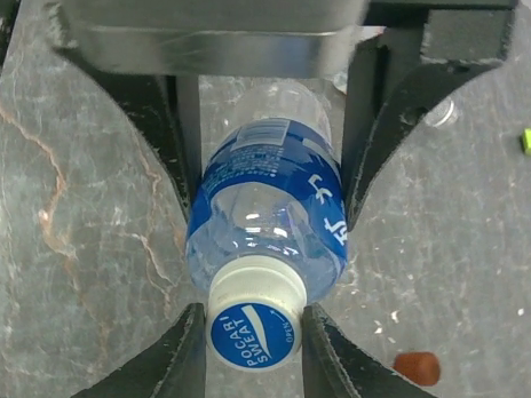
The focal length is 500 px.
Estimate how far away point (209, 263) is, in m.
0.17
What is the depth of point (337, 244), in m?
0.18
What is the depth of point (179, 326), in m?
0.12
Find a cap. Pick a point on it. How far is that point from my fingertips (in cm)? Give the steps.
Where the fingertips would meet: pixel (255, 313), depth ~ 15.0 cm
Cap: pixel (258, 289), depth ~ 14.2 cm
Ahead = object depth - fingertip depth = 14.2 - 15.0 = -0.8 cm
Right of the fingertips ~ 0.1 cm
Down from the fingertips ~ -0.8 cm
Straight-line distance = sqrt(ahead**2 + right**2 + down**2) = sqrt((-0.8)**2 + 0.1**2 + (-0.8)**2) = 1.1 cm
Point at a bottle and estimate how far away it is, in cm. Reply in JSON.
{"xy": [268, 224], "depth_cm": 16.7}
